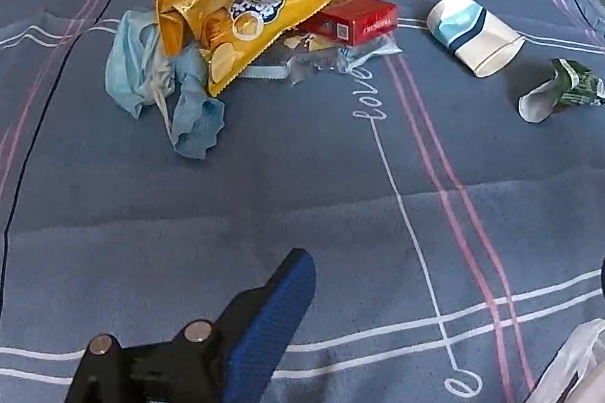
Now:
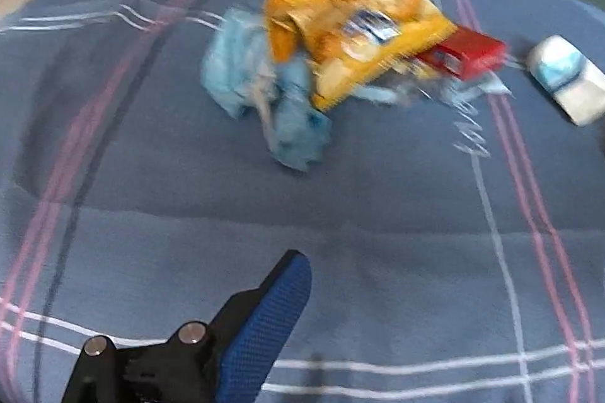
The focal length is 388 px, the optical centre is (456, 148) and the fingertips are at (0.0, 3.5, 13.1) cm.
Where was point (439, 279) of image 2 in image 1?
[343, 250]
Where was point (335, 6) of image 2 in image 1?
out of view
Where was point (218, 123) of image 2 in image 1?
[123, 126]
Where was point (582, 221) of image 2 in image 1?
[492, 174]
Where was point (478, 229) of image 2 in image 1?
[381, 194]
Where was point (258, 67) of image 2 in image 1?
[152, 64]
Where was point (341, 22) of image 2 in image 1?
[226, 6]
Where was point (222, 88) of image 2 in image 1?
[124, 91]
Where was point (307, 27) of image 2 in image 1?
[190, 16]
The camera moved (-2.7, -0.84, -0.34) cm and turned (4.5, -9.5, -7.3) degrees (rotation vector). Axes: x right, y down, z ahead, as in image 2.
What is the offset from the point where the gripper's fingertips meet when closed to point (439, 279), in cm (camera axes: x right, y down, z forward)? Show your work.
Same point in image 1: (343, 250)
Lens distortion: too large to triangulate
Depth by eye ≈ 21.4 cm
Right of the camera ≈ -1.0 cm
Down from the camera ≈ 7.5 cm
From the fingertips = (right, down, depth) − fingertips = (-1.0, 7.5, 21.4) − (0.0, 3.5, 13.1) = (-1.0, 4.0, 8.3) cm
Would closing now pinch that exact spot? no
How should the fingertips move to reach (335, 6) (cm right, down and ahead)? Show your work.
Same point in image 1: out of view, so can't triangulate
Depth by eye ≈ 23.9 cm
Right of the camera ≈ -8.1 cm
Down from the camera ≈ -9.5 cm
From the fingertips = (right, down, depth) − fingertips = (-8.1, -9.5, 23.9) − (0.0, 3.5, 13.1) = (-8.1, -13.0, 10.8) cm
Would closing now pinch that exact spot? no
